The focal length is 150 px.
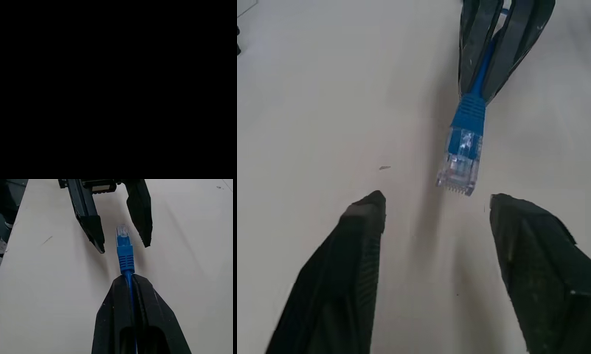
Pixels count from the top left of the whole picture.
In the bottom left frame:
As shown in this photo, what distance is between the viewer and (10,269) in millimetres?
166

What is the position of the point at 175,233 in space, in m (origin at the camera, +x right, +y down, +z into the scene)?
(0.085, -0.048, 0.223)

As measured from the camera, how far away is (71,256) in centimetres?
18.1

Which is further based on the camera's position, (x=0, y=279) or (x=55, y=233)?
(x=55, y=233)

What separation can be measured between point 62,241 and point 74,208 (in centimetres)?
7.2

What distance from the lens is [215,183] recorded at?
30.9 centimetres

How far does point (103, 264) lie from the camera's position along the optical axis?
181mm

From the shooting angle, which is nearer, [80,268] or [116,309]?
[116,309]

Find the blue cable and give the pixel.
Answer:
(125, 256)

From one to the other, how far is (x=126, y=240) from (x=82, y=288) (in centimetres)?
8.0

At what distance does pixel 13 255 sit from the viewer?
17.4cm

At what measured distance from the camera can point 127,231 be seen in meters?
0.115

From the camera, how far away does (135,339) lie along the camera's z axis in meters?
0.068

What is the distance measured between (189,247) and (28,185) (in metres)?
0.262

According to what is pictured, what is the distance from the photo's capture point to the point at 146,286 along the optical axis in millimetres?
77

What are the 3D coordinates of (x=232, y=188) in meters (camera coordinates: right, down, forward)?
(0.231, -0.155, 0.308)

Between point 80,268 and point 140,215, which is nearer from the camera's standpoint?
point 140,215

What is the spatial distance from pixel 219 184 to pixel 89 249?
30.3 cm
